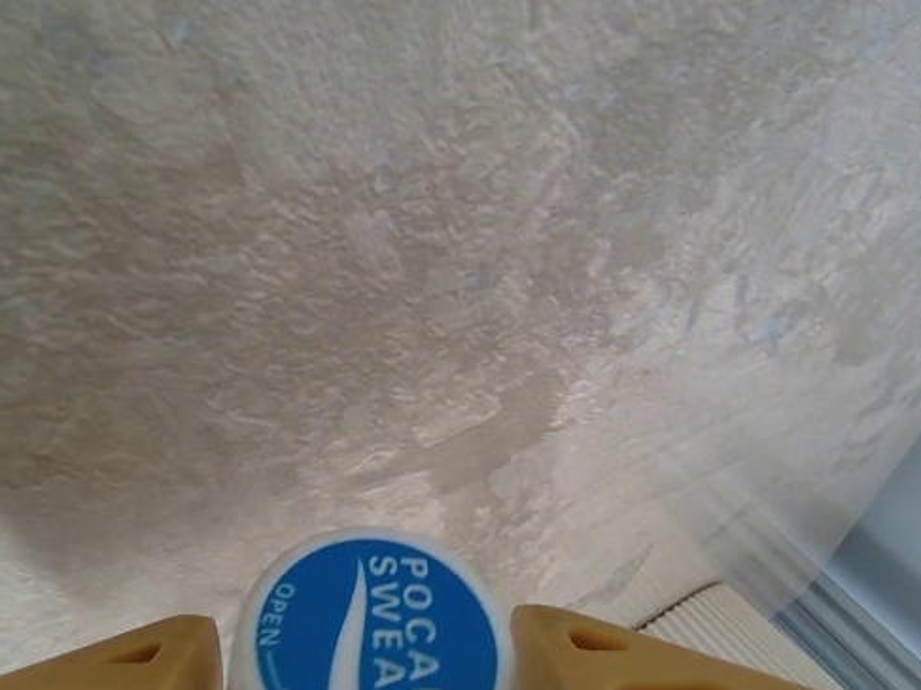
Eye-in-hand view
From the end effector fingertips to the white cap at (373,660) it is 1.9 centimetres.
